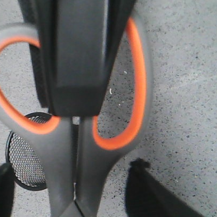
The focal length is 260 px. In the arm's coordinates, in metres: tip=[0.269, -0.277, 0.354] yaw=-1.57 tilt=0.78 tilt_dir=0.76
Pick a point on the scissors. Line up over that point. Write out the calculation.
Scissors: at (71, 151)
Going straight down, the gripper lands at: (86, 180)
Offset right in the picture: about -0.003 m
Offset up in the picture: about 0.014 m
Picture right, in the arm's axes = (cos(yaw), sin(yaw)) = (cos(-1.57), sin(-1.57)) = (0.001, -1.000)
Picture up, in the arm's axes = (-sin(yaw), cos(yaw)) = (1.000, 0.001)
Move = offset right * picture right + offset up * picture up = -0.003 * (0.001, -1.000) + 0.014 * (1.000, 0.001) = (0.014, 0.003) m
Target = tip + move = (0.269, -0.277) + (0.014, 0.003) = (0.283, -0.274) m
Distance to move = sqrt(0.014^2 + 0.003^2) = 0.014 m
Lined up before the move (within 0.02 m)? 0.014 < 0.02, so yes
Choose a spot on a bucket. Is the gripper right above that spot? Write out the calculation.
Bucket: at (25, 161)
Going straight down, the gripper lands at: (86, 180)
Offset right in the picture: about -0.168 m
Offset up in the picture: about 0.003 m
Picture right, in the arm's axes = (cos(yaw), sin(yaw)) = (cos(-1.57), sin(-1.57)) = (0.001, -1.000)
Picture up, in the arm's axes = (-sin(yaw), cos(yaw)) = (1.000, 0.001)
Move = offset right * picture right + offset up * picture up = -0.168 * (0.001, -1.000) + 0.003 * (1.000, 0.001) = (0.003, 0.168) m
Target = tip + move = (0.269, -0.277) + (0.003, 0.168) = (0.272, -0.109) m
Distance to move = sqrt(0.003^2 + 0.168^2) = 0.168 m
Lined up (within 0.02 m)? 0.168 >= 0.02, so no
